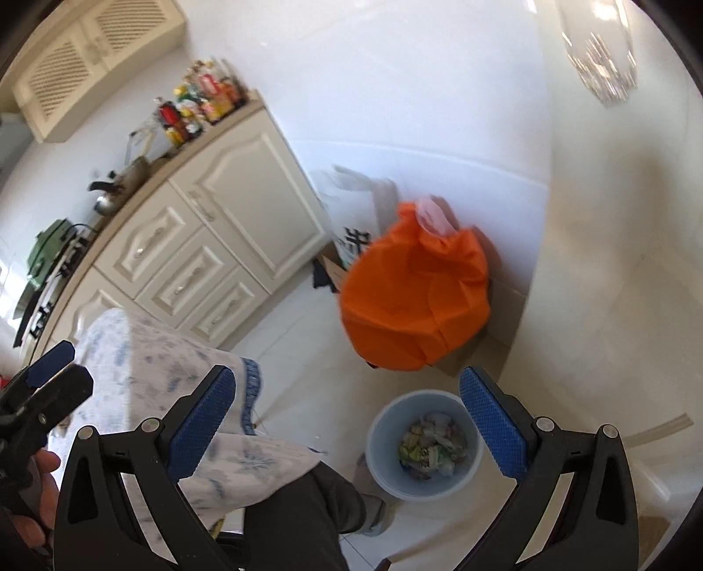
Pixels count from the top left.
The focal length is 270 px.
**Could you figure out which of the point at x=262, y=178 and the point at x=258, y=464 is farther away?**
point at x=262, y=178

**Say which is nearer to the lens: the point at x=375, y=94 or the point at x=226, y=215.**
point at x=375, y=94

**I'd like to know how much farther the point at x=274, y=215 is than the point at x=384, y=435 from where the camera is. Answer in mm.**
434

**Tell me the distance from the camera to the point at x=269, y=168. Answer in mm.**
888

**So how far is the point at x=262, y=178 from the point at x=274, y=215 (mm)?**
158

